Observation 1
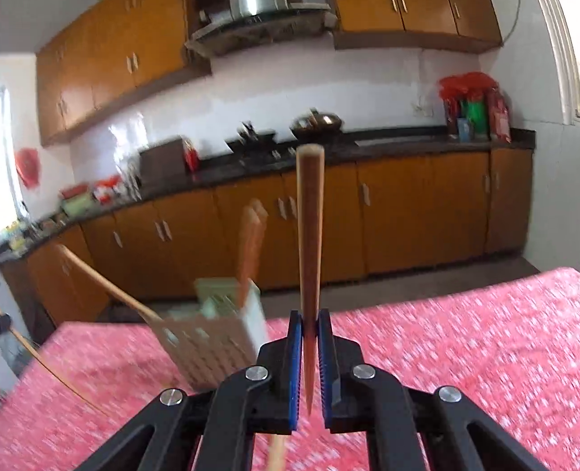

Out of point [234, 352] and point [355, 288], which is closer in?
Point [234, 352].
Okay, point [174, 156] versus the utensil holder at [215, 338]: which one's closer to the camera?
The utensil holder at [215, 338].
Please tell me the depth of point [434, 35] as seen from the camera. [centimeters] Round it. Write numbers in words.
One hundred eighteen centimetres.
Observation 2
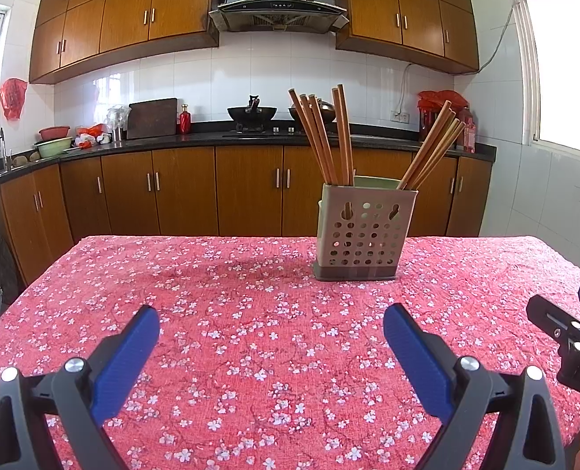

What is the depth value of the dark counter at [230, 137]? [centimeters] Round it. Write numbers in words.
One hundred thirty-eight centimetres.
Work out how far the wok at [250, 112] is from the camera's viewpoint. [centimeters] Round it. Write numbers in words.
One hundred forty-three centimetres.
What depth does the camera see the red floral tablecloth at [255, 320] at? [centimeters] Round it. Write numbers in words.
Twenty-nine centimetres.
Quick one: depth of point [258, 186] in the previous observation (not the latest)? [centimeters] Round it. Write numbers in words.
One hundred thirty-seven centimetres.
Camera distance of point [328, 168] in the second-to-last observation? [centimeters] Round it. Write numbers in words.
One hundred thirty-one centimetres.
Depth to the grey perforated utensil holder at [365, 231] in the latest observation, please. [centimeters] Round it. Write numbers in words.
Thirty-five centimetres.
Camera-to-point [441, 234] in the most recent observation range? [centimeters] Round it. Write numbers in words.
One hundred sixty-nine centimetres.
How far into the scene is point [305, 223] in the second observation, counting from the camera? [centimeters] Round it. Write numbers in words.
One hundred fifty-eight centimetres.
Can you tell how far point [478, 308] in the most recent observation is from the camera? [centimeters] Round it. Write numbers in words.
Thirty-one centimetres.
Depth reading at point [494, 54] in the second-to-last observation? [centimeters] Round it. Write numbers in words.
One hundred nineteen centimetres.
